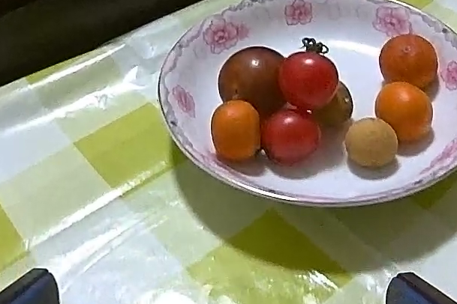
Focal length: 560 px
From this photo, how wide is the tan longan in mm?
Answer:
~28 mm
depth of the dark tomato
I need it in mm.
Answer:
~289 mm
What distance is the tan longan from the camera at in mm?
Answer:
~271 mm
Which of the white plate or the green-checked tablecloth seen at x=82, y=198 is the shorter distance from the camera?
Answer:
The green-checked tablecloth
